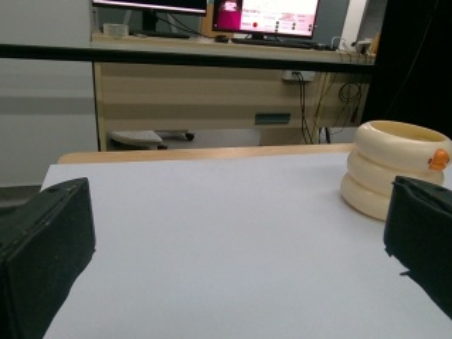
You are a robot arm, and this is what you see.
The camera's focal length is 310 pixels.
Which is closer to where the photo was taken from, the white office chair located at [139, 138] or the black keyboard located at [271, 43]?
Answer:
black keyboard
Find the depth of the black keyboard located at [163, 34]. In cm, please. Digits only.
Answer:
153.4
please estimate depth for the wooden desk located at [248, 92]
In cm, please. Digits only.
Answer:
156.9
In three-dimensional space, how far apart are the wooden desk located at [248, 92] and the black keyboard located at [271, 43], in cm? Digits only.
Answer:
35.3
